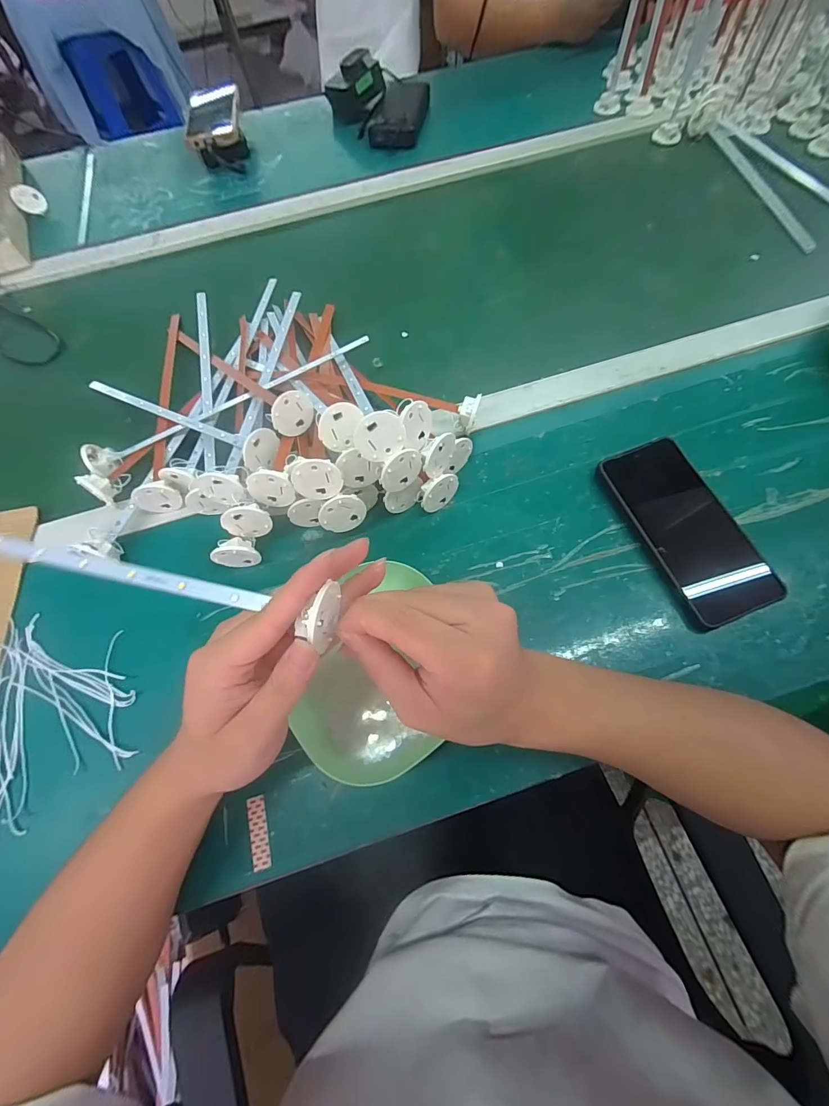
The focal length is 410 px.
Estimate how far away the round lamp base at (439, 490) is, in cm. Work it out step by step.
Edges: (440, 475), (440, 510)
True size across the line of sight ≈ 3.1 cm
Size in the image = 510 - 475 = 35 px
Distance = focal length * true size / size in the image = 410 * 3.1 / 35 = 36.3 cm
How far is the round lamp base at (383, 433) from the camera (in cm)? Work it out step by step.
Edges: (353, 438), (406, 438)
True size across the line of sight ≈ 4.0 cm
Size in the image = 406 - 353 = 53 px
Distance = focal length * true size / size in the image = 410 * 4.0 / 53 = 30.9 cm
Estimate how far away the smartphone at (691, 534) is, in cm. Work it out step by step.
Edges: (634, 448), (745, 617)
True size across the line of sight ≈ 17.1 cm
Size in the image = sqrt((745 - 634)^2 + (617 - 448)^2) = 202 px
Distance = focal length * true size / size in the image = 410 * 17.1 / 202 = 34.7 cm
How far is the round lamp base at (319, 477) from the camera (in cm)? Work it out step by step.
Edges: (290, 479), (343, 479)
True size across the line of sight ≈ 4.1 cm
Size in the image = 343 - 290 = 53 px
Distance = focal length * true size / size in the image = 410 * 4.1 / 53 = 31.7 cm
